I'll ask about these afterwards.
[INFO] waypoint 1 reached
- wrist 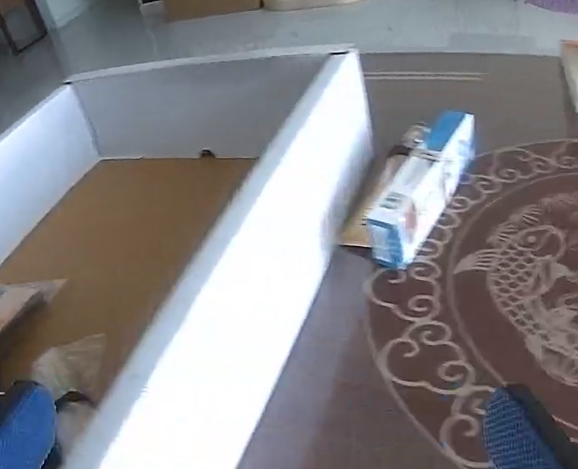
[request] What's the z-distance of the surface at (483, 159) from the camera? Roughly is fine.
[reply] That's 16 inches.
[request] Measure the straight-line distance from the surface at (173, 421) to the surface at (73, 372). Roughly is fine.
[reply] Approximately 6 inches.
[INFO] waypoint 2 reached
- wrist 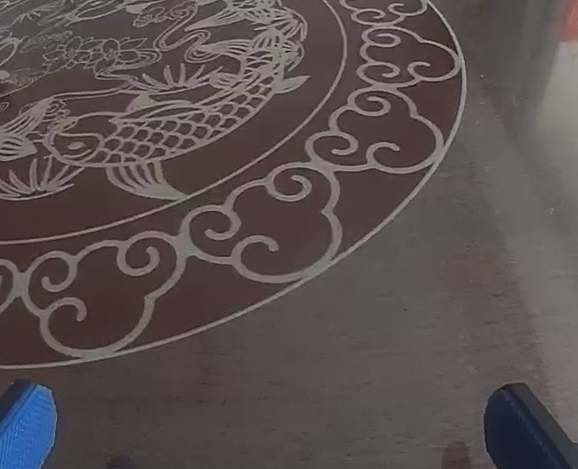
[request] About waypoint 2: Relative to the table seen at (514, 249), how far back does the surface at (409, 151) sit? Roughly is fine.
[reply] Around 1 inch, I think.
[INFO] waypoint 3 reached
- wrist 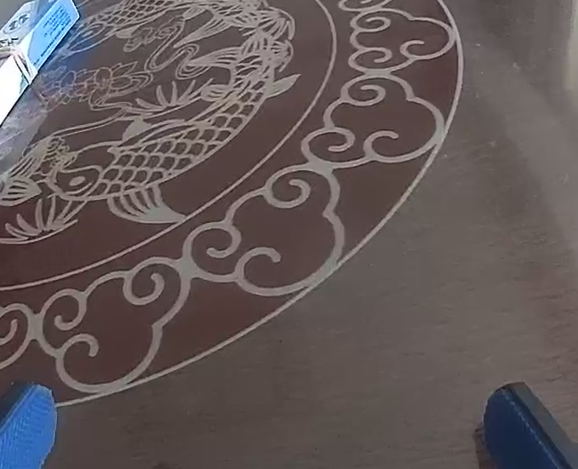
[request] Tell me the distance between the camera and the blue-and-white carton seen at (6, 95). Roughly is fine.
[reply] The camera is 10 inches from the blue-and-white carton seen at (6, 95).
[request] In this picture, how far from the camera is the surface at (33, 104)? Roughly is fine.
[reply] The depth is 10 inches.
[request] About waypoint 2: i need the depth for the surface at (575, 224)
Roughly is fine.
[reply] Approximately 7 inches.
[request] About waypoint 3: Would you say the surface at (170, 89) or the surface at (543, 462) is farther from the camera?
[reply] The surface at (170, 89), it's more distant.
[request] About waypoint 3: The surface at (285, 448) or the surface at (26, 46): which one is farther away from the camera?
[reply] Looks like the surface at (26, 46).
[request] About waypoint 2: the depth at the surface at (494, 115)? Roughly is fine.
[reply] Its depth is about 8 inches.
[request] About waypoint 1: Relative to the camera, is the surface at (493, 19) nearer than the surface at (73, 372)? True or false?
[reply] false
